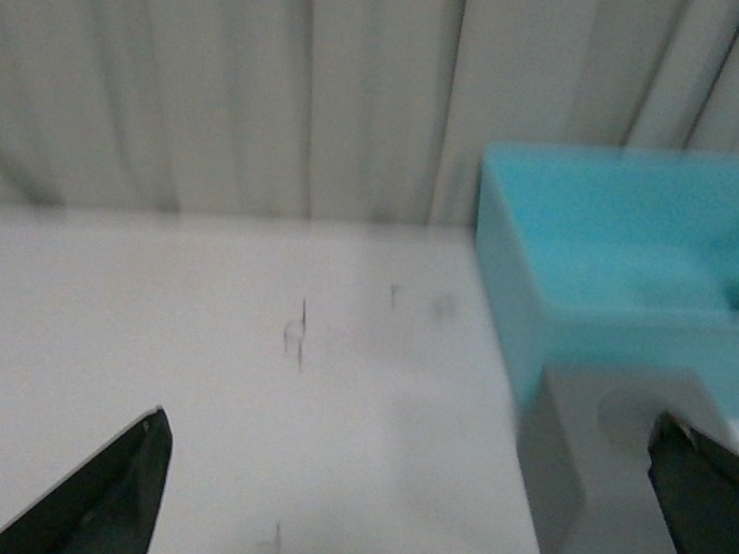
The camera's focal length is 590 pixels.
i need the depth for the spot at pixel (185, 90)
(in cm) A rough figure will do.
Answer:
51 cm
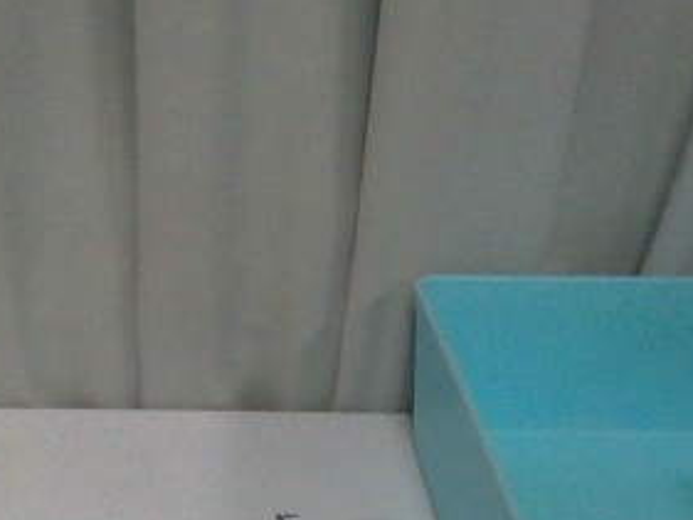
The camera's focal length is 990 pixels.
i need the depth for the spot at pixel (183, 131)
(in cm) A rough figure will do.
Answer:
52 cm
